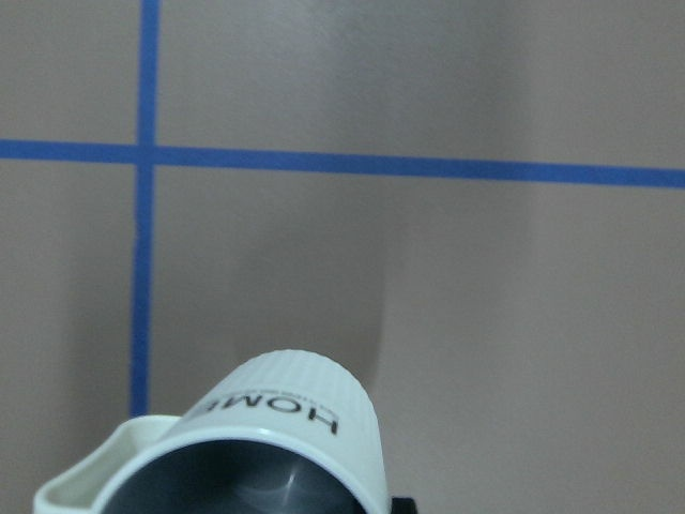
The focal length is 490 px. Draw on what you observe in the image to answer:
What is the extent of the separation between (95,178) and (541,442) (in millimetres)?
274

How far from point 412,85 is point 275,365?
0.561 feet

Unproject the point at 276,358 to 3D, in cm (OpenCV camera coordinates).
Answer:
(-2.3, 3.5, 16.9)

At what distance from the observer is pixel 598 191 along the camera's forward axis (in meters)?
0.261

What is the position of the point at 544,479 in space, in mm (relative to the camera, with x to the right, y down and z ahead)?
(107, 119, 263)

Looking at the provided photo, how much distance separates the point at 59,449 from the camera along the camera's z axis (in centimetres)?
26.3

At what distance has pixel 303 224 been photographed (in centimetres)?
26.2

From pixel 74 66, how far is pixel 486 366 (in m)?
0.269

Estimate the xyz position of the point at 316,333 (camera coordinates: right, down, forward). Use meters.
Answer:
(-0.015, 0.041, 0.262)

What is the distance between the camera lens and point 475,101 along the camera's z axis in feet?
0.856

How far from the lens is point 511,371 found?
26.2cm

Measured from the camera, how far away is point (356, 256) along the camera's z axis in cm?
26.2

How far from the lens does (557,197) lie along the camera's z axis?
10.30 inches

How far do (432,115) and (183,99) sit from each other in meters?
0.132

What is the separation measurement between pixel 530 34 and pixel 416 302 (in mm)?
153

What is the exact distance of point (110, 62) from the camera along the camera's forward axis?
0.260 metres

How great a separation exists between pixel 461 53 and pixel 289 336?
0.575 ft

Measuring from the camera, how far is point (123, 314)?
10.32 inches
